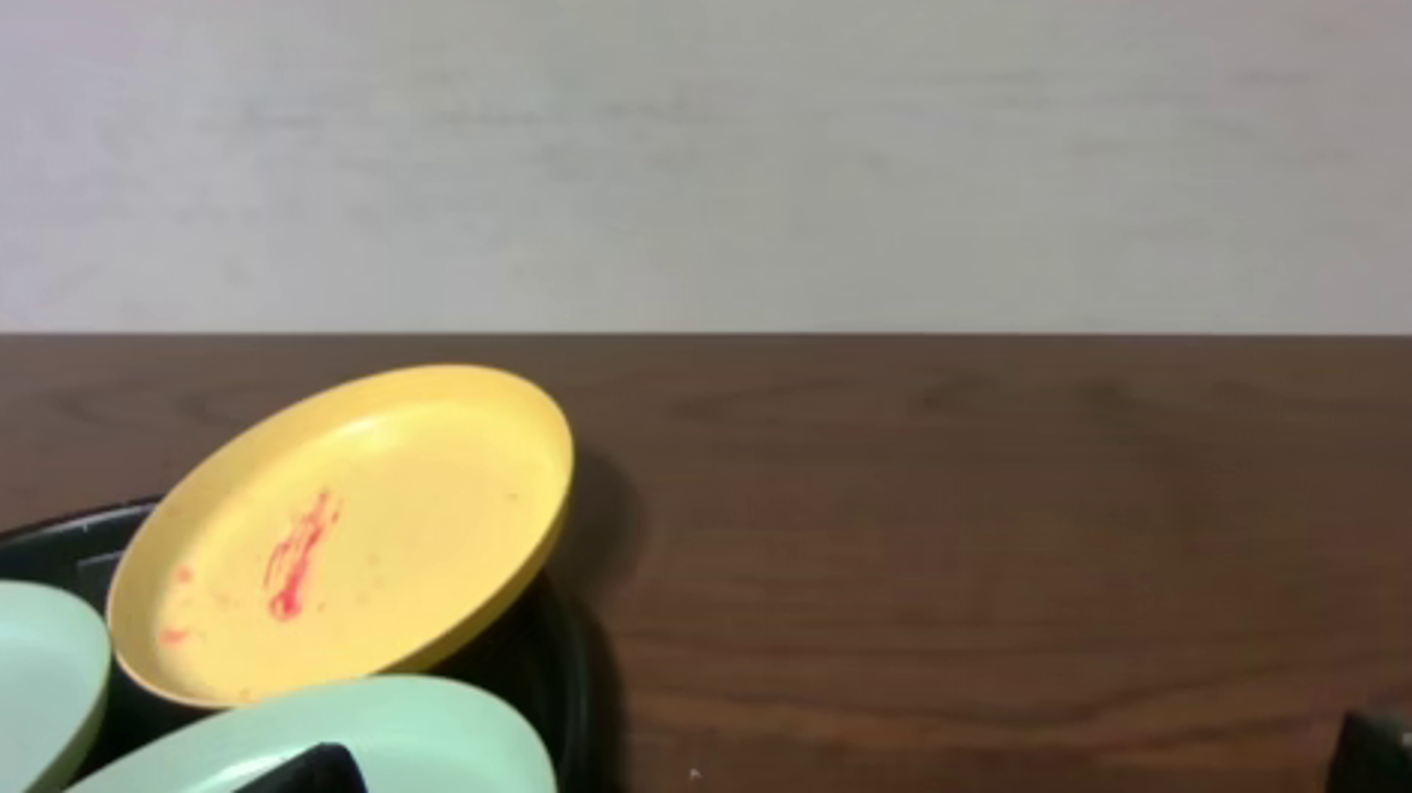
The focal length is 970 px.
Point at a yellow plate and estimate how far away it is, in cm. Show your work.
Pixel: (351, 519)
Endpoints: (111, 580), (568, 487)
Size in pixels = sqrt((568 - 111)**2 + (580 - 487)**2) = 466 px
True size ~ 17.8 cm
Depth = focal length * true size / size in pixels = 970 * 17.8 / 466 = 37.1 cm
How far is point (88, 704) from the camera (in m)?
0.32
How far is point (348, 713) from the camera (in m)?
0.31
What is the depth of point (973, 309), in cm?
59.1
